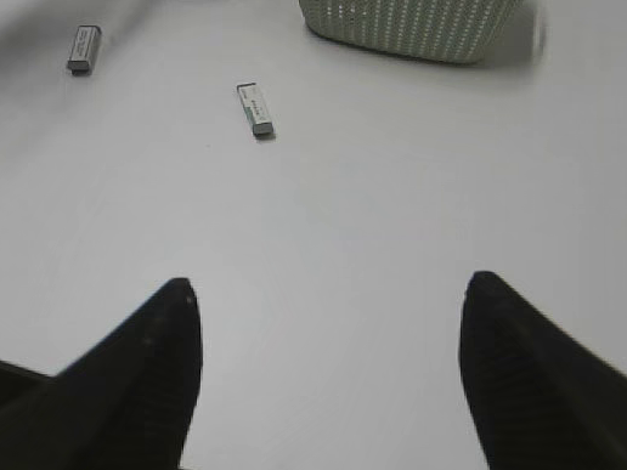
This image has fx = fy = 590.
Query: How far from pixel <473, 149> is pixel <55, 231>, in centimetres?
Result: 31 centimetres
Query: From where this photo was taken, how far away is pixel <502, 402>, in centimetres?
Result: 10 centimetres
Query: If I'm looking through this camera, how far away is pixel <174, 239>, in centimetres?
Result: 40 centimetres
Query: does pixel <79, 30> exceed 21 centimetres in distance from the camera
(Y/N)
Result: Y
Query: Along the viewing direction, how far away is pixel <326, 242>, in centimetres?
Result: 41 centimetres
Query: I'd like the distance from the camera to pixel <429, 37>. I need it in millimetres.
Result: 493 millimetres
